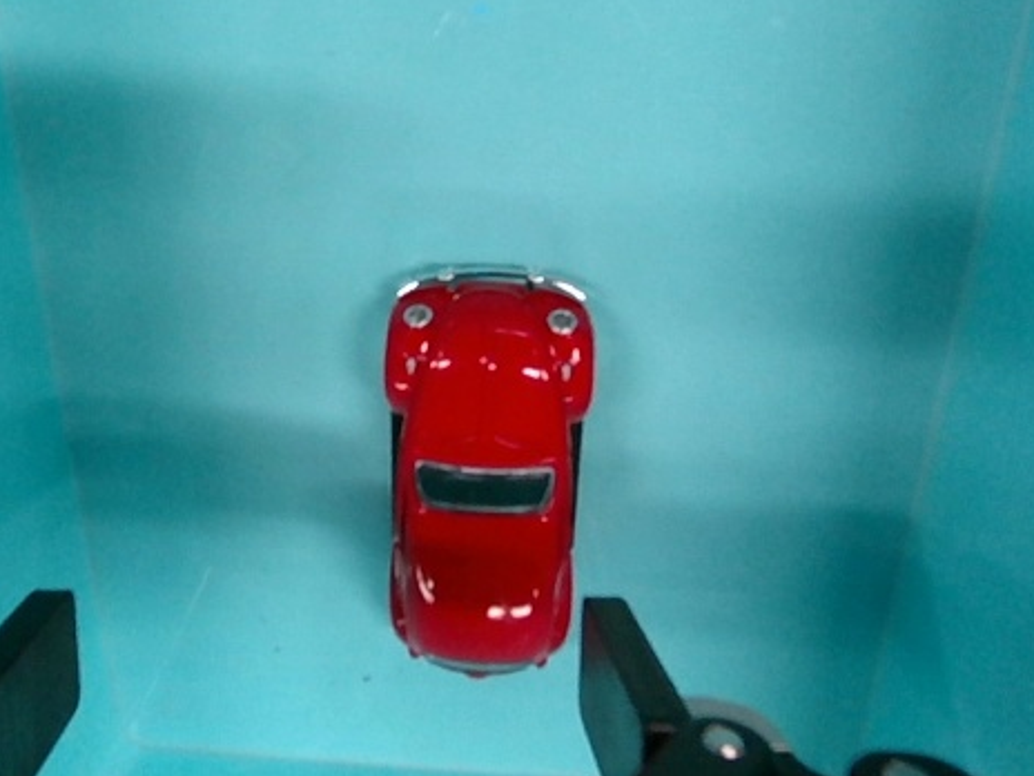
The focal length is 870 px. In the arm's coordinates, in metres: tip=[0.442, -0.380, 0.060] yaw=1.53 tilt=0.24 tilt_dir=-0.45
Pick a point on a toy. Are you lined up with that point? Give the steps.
Toy: pixel (489, 364)
Where the gripper would land: (372, 452)
Gap right in the image ≈ 0.028 m
Gap up in the image ≈ 0.038 m
Image right, in the arm's axes = (cos(yaw), sin(yaw)) = (cos(1.53), sin(1.53)) = (0.041, 0.999)
Image up, in the arm's axes = (-sin(yaw), cos(yaw)) = (-0.999, 0.041)
Move = gap right × image right + gap up × image up = 0.028 × (0.041, 0.999) + 0.038 × (-0.999, 0.041) = (-0.037, 0.030) m
Goal = tip + move = (0.442, -0.380) + (-0.037, 0.030) = (0.405, -0.350) m
Length of the move = √((-0.037)² + 0.030²) = 0.048 m
Lined up (within 0.02 m)? 0.048 ≥ 0.02, so no
